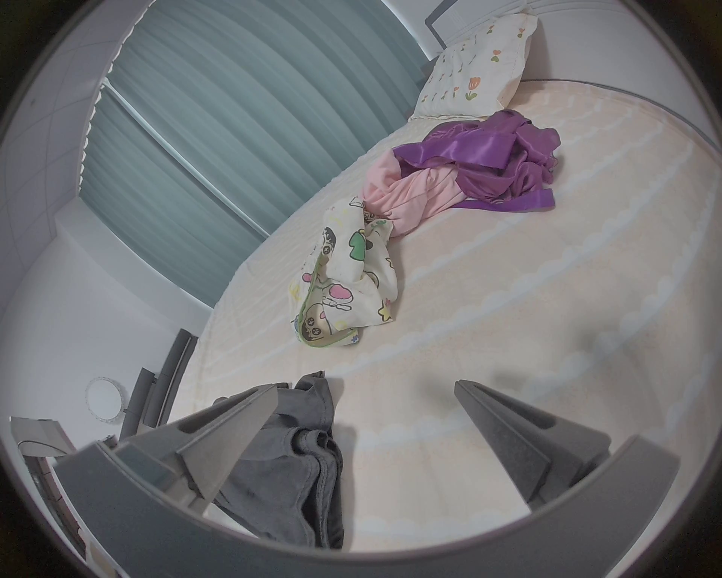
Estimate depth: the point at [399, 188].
roughly 24.3 centimeters
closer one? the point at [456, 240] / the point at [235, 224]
the point at [456, 240]
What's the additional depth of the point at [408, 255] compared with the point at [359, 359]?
roughly 4.8 centimeters
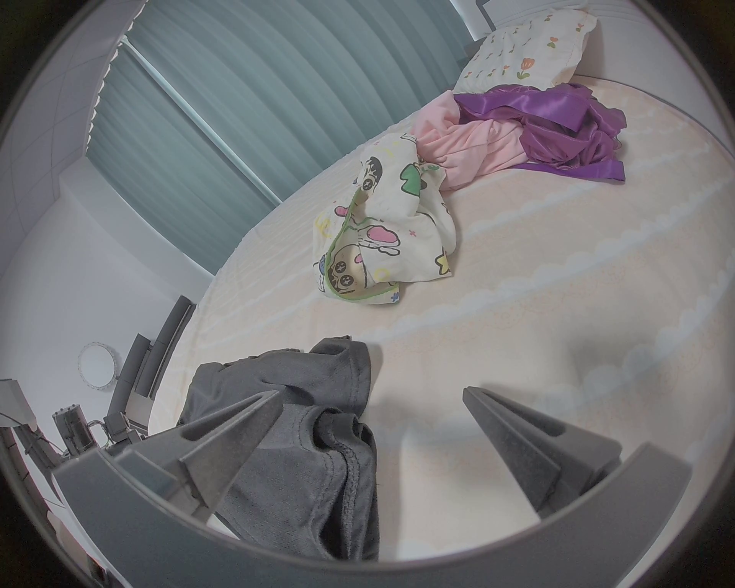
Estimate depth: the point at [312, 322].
roughly 22.5 centimeters
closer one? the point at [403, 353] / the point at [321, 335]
the point at [403, 353]
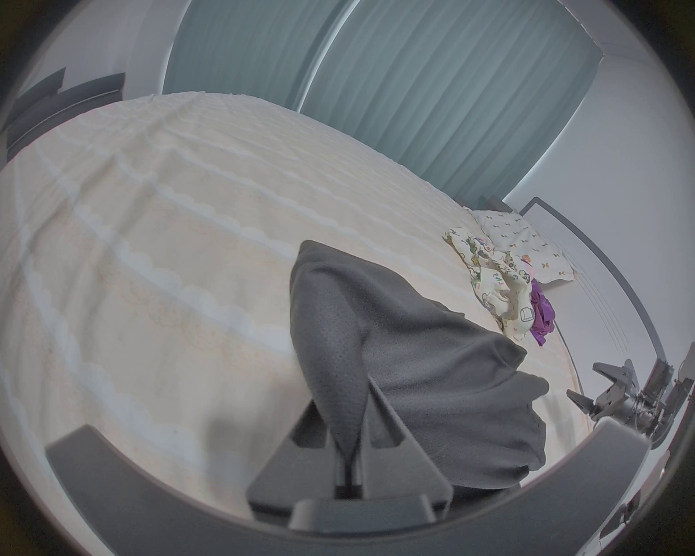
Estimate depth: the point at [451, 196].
roughly 139.5 centimeters
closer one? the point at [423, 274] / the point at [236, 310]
the point at [236, 310]
